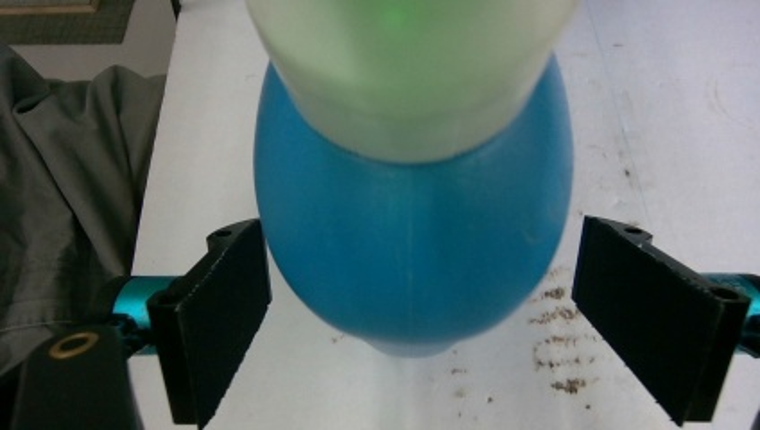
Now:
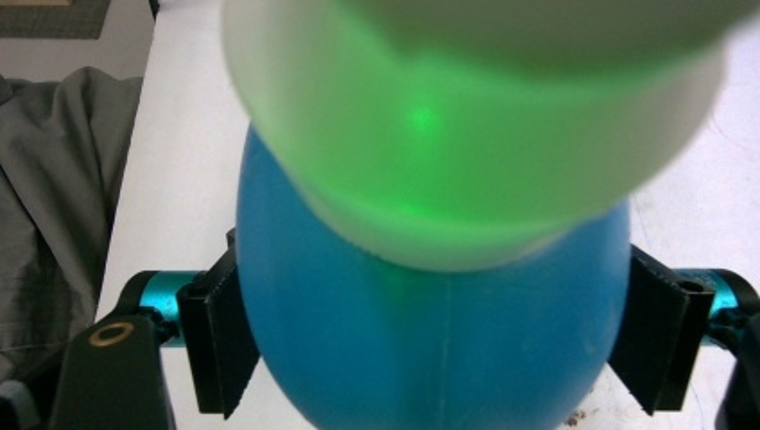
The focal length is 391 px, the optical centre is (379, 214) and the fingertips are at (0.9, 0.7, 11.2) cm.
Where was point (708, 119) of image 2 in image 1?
[711, 96]
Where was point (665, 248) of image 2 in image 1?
[667, 224]
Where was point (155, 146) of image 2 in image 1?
[178, 135]
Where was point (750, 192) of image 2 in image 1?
[753, 171]
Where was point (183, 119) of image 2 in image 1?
[204, 110]
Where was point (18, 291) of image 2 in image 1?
[59, 270]
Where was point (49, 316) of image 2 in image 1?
[85, 295]
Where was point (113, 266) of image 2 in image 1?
[143, 246]
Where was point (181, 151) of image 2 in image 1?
[203, 140]
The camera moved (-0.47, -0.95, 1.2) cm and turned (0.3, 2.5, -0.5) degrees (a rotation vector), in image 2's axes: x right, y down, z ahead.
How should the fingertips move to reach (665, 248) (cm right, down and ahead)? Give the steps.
Same point in image 1: (667, 224)
Lens distortion: small
Without the rotation = (667, 224) rotated by (-0.3, -2.5, 0.5) degrees = (641, 228)
Parallax in x = 641 − 665 = -24 px
Pixels from centre = 641 − 379 = 262 px
Depth = (focal length × move right − pixels from centre × move ahead) ÷ parallax = (391 × (-0.47) − 262 × 1.2) ÷ (-24) = (-183.77 − 314.4) ÷ (-24) = -498.17 ÷ (-24) = 20.8 cm
Right of the camera ≈ 15.4 cm
Down from the camera ≈ 1.8 cm
Offset = (right, down, depth) − fingertips = (15.4, 1.8, 20.8) − (0.9, 0.7, 11.2) = (14.5, 1.1, 9.6) cm
Would the fingertips close on that exact spot? no
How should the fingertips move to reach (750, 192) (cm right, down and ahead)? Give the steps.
Same point in image 1: (753, 171)
Lens distortion: small
Without the rotation = (753, 171) rotated by (-0.3, -2.5, 0.5) degrees = (722, 178)
Parallax in x = 722 − 750 = -28 px
Pixels from centre = 722 − 379 = 343 px
Depth = (focal length × move right − pixels from centre × move ahead) ÷ parallax = (391 × (-0.47) − 343 × 1.2) ÷ (-28) = (-183.77 − 411.6) ÷ (-28) = -595.37 ÷ (-28) = 21.3 cm
Right of the camera ≈ 20.4 cm
Down from the camera ≈ -1.2 cm
Offset = (right, down, depth) − fingertips = (20.4, -1.2, 21.3) − (0.9, 0.7, 11.2) = (19.5, -1.9, 10.1) cm
Would the fingertips close on that exact spot? no
